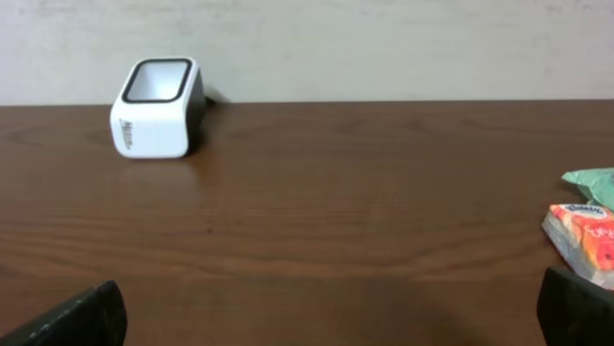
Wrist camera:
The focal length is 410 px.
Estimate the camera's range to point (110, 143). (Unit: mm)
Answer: 535 mm, roughly.
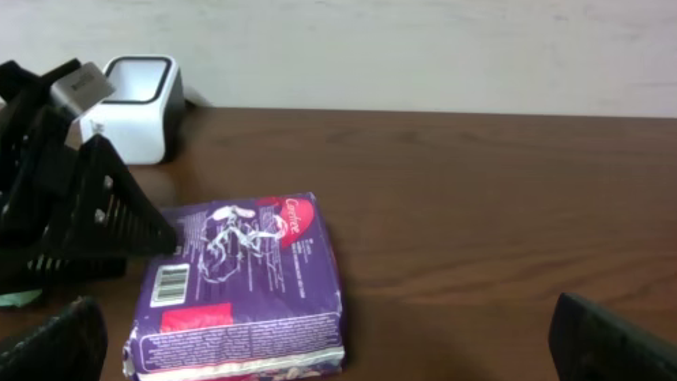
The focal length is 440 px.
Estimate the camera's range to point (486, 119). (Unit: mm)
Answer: 584 mm, roughly.
